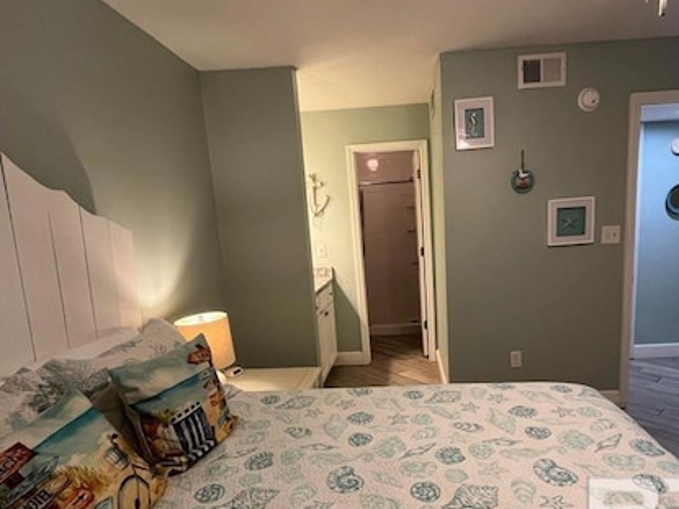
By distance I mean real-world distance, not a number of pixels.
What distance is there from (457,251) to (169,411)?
202 centimetres

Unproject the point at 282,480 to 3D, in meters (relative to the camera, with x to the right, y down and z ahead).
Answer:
(-0.16, 0.66, 1.21)

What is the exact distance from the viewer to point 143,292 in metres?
2.19

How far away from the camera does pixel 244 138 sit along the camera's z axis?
302cm

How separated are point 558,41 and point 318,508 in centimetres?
281

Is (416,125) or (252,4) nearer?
(252,4)

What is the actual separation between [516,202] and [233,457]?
2238mm

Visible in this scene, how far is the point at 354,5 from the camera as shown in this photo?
216 centimetres

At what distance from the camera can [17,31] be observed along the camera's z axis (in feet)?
5.46

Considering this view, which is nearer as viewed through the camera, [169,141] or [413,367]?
[169,141]

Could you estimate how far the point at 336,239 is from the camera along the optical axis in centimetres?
415

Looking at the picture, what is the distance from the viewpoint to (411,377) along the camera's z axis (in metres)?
3.70

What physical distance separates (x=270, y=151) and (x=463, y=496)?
2467 mm

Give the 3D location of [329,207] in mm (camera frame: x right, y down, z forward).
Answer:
(-57, -415, 4122)

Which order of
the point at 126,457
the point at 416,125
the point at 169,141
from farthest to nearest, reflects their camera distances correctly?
the point at 416,125 → the point at 169,141 → the point at 126,457

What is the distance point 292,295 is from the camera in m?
3.06

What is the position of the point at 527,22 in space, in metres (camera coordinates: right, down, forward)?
(1.02, -1.22, 2.33)

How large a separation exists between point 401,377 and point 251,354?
1.37 m

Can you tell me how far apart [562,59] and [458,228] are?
3.84 feet

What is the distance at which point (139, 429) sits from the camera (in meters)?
1.30

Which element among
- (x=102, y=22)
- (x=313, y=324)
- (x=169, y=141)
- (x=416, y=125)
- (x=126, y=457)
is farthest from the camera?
(x=416, y=125)

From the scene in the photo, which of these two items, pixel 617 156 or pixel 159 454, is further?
pixel 617 156

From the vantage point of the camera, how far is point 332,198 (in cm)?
410
